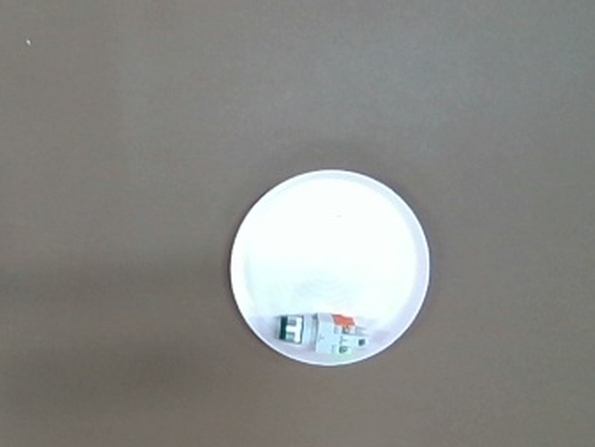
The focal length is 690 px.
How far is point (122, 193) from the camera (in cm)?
66.3
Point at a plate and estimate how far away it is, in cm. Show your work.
Position in the image: (331, 244)
Opposite edges: (232, 267), (428, 267)
Size in pixels = 428 − 232 = 196 px
Actual size ≈ 18.4 cm
Depth = focal length × actual size ÷ size in pixels = 690 × 18.4 ÷ 196 = 64.8 cm
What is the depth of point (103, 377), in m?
0.690
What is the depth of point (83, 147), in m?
0.660
